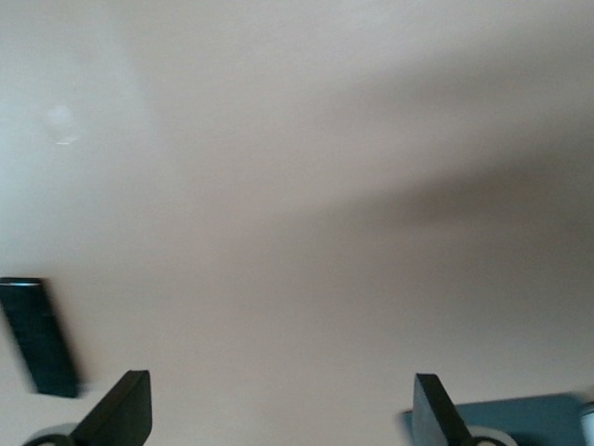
Operator: How far do you reckon the slab @ <36, 335> is from the point at <253, 295>? A rough figure will do.
Robot: roughly 0.28 metres
Operator: Q: distance between the point at <490, 116> and the point at <216, 239>? A rough figure will do.
Robot: Somewhere around 0.25 metres.
Operator: How far is the point at <92, 317> located from the point at <508, 19>? A rough figure will do.
Robot: Looks like 0.48 metres.
Operator: From the camera's point of view, is the point at <228, 182> more than 0.5 metres away?
Robot: Nope.
Operator: Tell me: the slab @ <36, 335> or the point at <508, 19>, which is nearer the camera?
Robot: The point at <508, 19> is nearer.
Operator: Which one is more distant from the lens: the point at <58, 302> or the point at <253, 295>?
Robot: The point at <58, 302> is farther.
